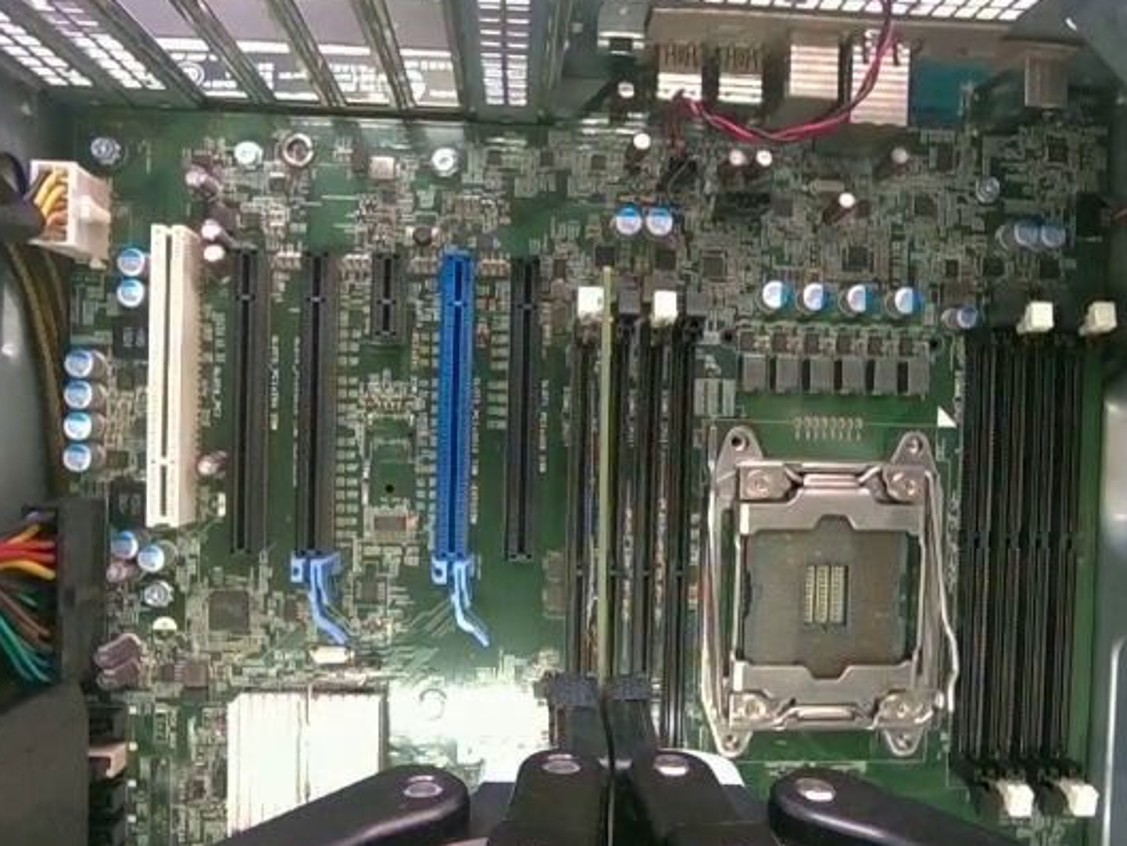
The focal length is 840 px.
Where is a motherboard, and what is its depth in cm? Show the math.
Pixel: (464, 413)
Opposite edges: (73, 487), (1096, 471)
Span in the image = √((1096 - 73)² + (487 - 471)²) = 1023 px
Physical span ≈ 31.6 cm
Depth = focal length × physical span / span in the image = 840 × 31.6 / 1023 = 25.9 cm
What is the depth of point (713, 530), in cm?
25.7
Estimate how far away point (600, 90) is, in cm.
25.3
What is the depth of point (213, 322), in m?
0.248
